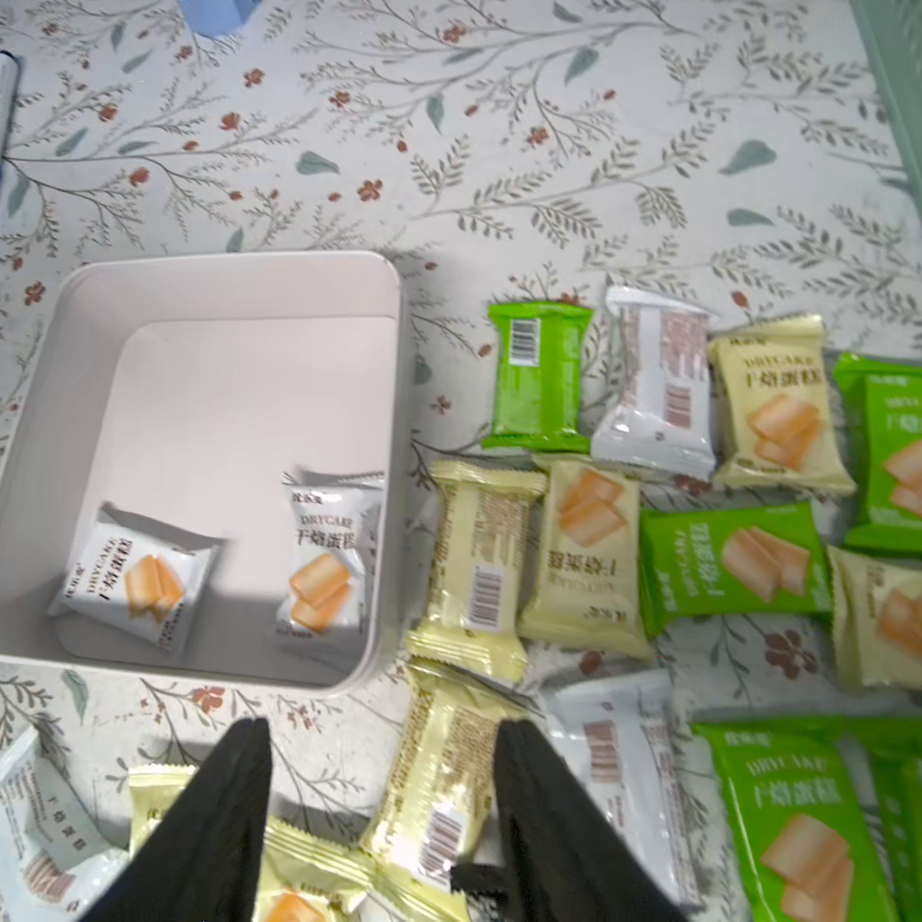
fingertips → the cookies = 0.269 m
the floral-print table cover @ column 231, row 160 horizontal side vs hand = left
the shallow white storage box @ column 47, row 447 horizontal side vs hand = left
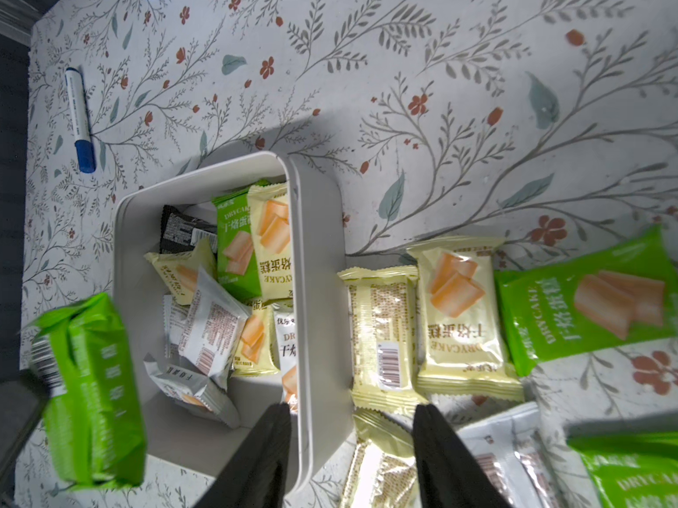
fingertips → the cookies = 0.091 m
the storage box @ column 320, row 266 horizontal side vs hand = left
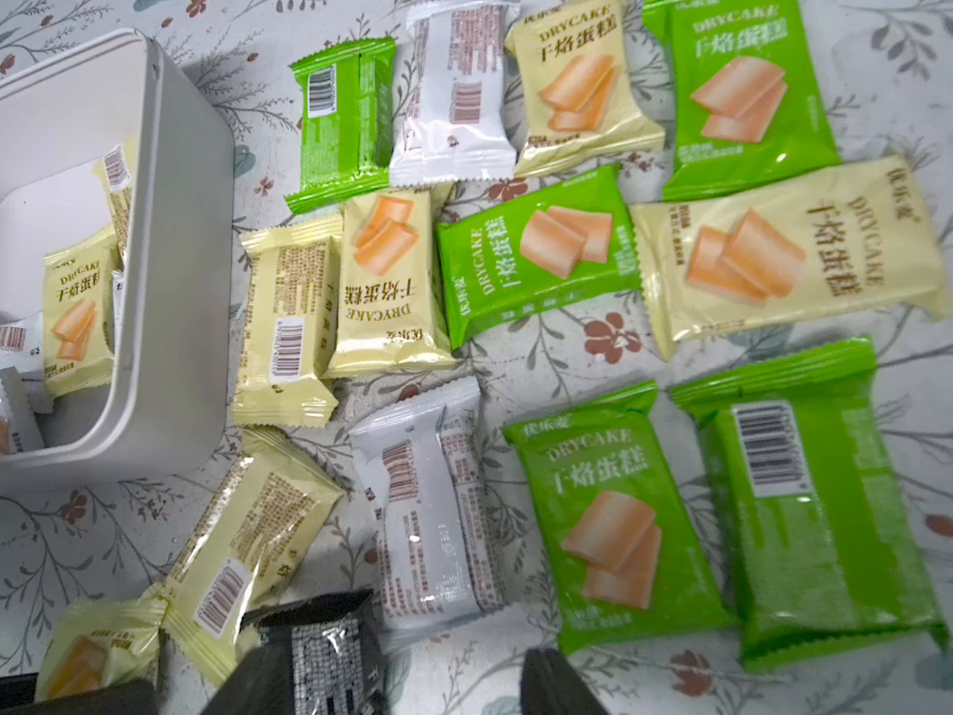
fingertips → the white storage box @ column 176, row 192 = 0.209 m
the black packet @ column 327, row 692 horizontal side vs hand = left
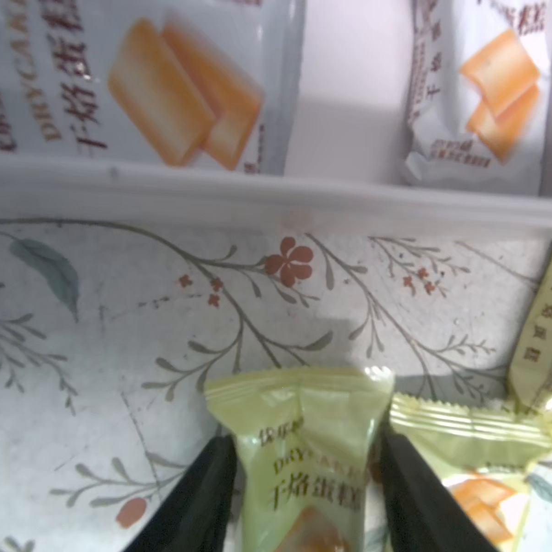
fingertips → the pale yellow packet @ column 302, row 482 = 0.010 m
